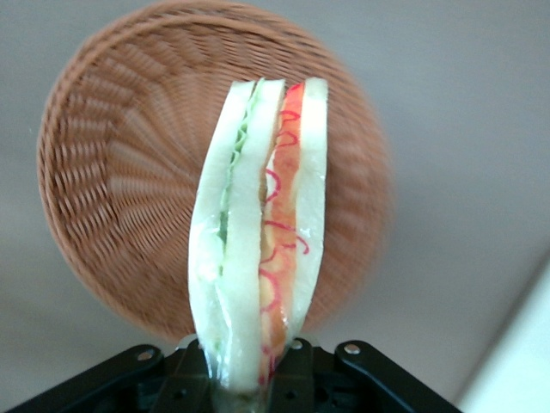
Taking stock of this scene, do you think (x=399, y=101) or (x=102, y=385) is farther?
(x=399, y=101)

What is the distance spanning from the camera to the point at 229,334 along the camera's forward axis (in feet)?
0.351

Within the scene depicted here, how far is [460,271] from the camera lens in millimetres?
323

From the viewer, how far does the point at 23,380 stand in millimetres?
410

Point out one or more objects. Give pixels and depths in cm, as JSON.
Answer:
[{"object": "basket", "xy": [112, 173], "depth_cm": 31.5}, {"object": "sandwich", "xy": [259, 232], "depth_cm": 11.9}]

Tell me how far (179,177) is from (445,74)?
0.824 feet

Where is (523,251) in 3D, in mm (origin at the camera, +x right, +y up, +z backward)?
(232, -38, -312)

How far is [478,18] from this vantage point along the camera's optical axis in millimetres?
264

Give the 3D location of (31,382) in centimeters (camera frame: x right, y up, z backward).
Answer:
(-30.3, -21.1, -41.0)

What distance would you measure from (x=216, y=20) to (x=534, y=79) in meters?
0.259

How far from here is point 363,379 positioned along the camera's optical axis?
0.099 meters

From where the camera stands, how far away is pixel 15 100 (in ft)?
1.036

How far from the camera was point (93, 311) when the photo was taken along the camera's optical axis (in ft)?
1.227

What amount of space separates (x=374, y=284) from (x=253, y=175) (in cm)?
24.8

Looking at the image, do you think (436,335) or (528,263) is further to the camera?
(436,335)

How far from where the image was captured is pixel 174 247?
1.091 ft

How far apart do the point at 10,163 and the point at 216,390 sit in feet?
1.163

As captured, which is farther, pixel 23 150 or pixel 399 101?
pixel 23 150
